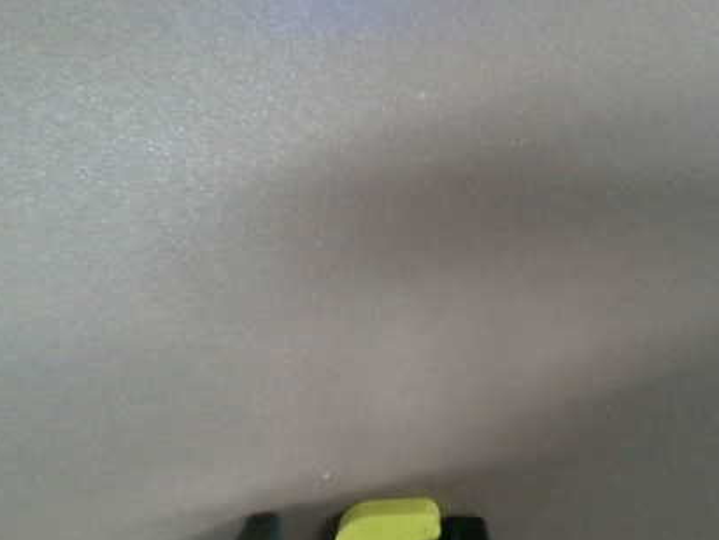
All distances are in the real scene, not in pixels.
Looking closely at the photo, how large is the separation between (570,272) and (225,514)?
0.095m

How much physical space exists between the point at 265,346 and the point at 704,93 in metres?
0.105

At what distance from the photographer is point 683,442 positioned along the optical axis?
0.144m

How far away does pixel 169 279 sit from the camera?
0.487 feet

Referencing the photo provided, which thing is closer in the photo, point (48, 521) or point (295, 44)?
point (295, 44)

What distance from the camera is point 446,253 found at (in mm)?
143

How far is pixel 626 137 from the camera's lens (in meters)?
0.136

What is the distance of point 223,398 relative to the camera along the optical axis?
0.151m

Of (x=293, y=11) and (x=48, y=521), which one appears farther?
(x=48, y=521)

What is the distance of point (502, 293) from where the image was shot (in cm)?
14.3

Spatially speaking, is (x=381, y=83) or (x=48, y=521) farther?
(x=48, y=521)

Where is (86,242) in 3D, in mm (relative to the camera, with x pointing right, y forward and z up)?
(-57, 149, 5)

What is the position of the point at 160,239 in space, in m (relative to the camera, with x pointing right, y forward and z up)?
(-0.042, 0.147, 0.006)

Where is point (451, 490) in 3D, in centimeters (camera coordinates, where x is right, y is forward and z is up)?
(2.1, 15.0, -5.0)

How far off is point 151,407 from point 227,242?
41mm

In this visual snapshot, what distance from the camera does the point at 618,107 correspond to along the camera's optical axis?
13.5cm

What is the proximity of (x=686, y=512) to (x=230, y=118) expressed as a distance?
13.3 centimetres

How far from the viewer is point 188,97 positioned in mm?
143

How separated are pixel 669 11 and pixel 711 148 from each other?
28mm

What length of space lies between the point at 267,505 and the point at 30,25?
112 millimetres

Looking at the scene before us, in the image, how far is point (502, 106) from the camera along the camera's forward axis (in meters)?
0.137
